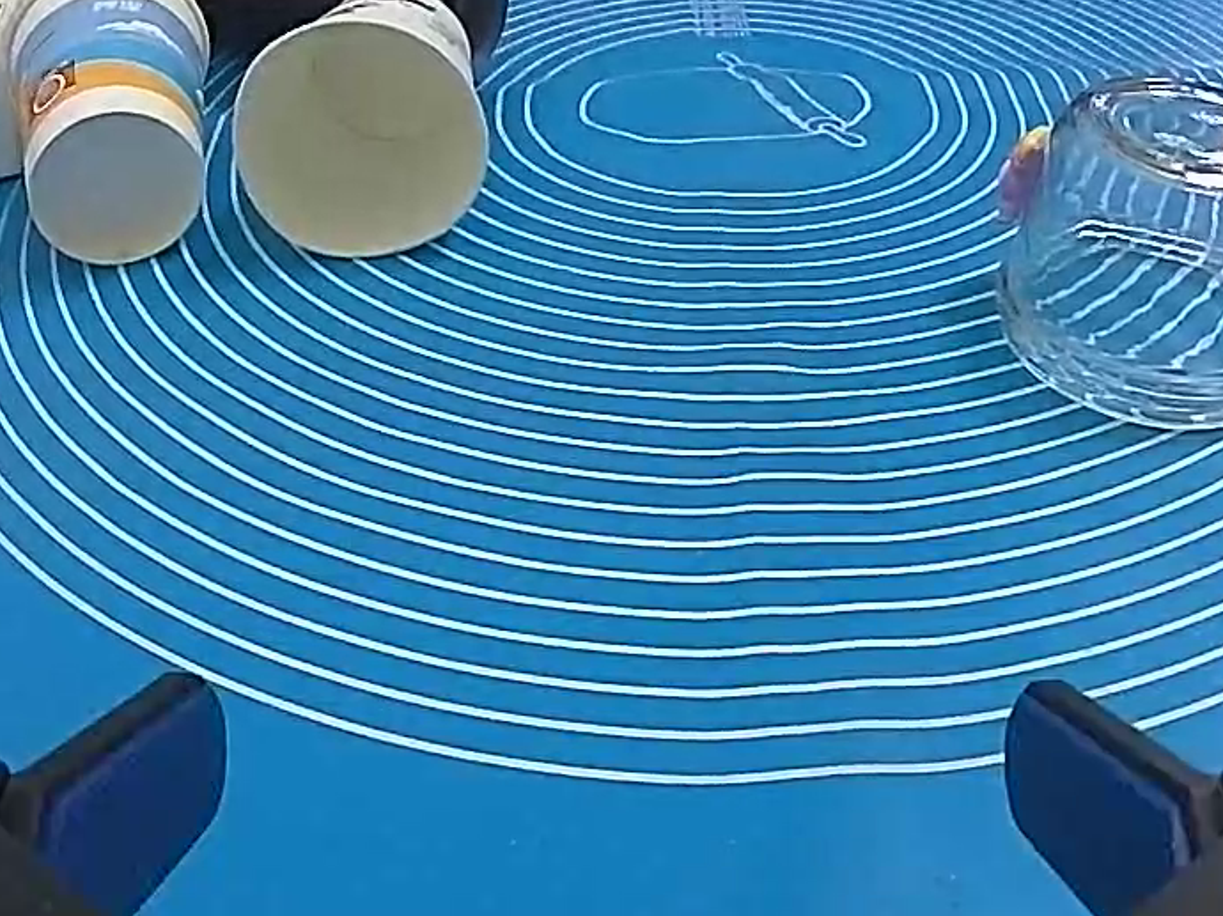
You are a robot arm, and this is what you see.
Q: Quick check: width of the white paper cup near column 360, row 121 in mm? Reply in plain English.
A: The white paper cup near column 360, row 121: about 68 mm.
